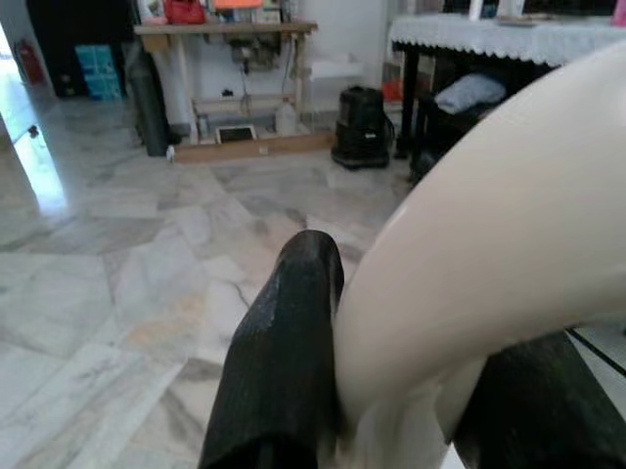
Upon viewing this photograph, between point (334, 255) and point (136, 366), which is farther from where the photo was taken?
point (136, 366)

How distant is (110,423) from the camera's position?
869 mm

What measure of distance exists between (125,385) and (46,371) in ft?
0.71

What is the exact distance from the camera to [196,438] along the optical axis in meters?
0.84

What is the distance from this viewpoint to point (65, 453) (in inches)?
32.09

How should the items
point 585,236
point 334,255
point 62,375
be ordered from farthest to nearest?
point 62,375
point 334,255
point 585,236

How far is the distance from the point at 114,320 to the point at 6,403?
29.6 centimetres

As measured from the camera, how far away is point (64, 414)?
34.89 inches

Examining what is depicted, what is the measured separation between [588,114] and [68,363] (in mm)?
1217

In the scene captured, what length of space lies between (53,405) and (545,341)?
44.28 inches

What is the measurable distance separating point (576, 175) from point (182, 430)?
3.201 ft

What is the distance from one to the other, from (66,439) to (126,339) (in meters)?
0.28

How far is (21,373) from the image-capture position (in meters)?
0.98

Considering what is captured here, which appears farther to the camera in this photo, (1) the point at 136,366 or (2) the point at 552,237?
(1) the point at 136,366

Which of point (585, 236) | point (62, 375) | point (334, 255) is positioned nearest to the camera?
point (585, 236)

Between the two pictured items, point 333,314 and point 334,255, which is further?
point 334,255

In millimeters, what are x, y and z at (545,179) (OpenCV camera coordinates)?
(28, -6, 48)

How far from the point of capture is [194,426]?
0.86 m

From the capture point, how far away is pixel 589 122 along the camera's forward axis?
0.05 m

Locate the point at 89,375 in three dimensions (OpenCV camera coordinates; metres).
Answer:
(-0.557, 0.365, 0.973)

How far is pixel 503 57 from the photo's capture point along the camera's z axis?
4.497 feet

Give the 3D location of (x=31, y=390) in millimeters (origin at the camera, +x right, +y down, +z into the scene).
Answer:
(-673, 386, 937)

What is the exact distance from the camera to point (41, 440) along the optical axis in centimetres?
83.8
